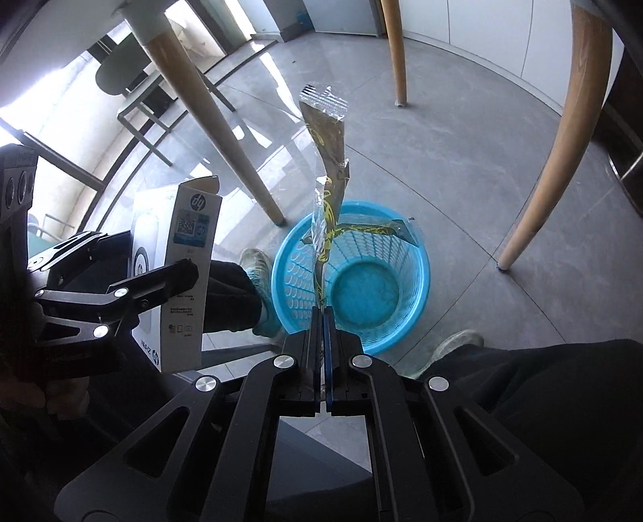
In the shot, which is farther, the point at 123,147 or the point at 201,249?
the point at 123,147

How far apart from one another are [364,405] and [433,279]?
23.04 inches

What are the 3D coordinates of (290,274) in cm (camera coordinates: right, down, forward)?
(-5.7, 3.9, 46.9)

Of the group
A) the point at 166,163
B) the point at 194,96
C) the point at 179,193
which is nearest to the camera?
the point at 179,193

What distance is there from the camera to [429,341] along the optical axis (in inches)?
21.34

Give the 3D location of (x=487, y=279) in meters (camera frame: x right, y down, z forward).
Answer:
(0.434, 0.067, 0.537)

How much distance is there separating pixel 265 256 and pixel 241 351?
0.300 meters

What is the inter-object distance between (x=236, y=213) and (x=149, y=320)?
0.769 metres

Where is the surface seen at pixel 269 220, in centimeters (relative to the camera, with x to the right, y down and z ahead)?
(-16.5, -10.9, 78.8)

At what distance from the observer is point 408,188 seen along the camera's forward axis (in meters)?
0.678

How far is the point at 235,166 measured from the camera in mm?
465

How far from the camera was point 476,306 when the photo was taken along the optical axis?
1.731ft

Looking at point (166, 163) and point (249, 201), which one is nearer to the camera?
point (249, 201)

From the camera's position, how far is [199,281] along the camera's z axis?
0.133m

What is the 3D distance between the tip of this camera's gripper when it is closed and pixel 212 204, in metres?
0.092

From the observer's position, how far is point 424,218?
637mm

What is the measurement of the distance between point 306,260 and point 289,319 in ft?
0.451

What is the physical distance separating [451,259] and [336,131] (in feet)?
1.953

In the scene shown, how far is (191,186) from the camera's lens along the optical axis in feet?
0.409

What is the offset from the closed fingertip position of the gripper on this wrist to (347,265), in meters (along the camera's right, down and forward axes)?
(0.071, -0.006, 0.523)

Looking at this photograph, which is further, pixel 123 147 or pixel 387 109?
pixel 123 147

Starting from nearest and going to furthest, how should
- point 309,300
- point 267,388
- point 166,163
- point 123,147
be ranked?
point 267,388, point 309,300, point 166,163, point 123,147

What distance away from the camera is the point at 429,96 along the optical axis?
0.759 m

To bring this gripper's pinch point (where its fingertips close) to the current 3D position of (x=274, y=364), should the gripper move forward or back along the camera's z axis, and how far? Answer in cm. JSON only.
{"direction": "back", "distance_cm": 5.1}

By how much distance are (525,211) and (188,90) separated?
858 mm

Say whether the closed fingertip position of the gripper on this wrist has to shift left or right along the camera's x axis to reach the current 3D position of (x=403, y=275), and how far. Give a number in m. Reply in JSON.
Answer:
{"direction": "right", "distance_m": 0.188}

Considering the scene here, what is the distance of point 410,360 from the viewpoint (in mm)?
542
